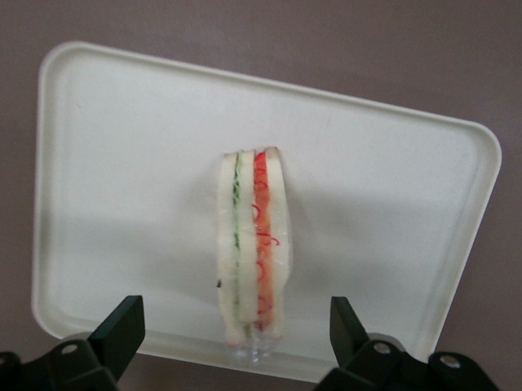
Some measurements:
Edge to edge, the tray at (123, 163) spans 0.272m.
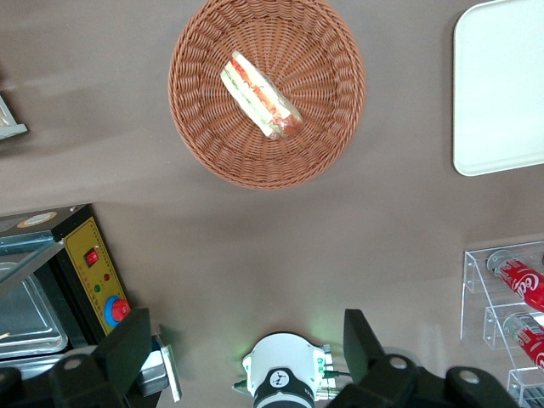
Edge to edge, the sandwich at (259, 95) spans 0.053m.
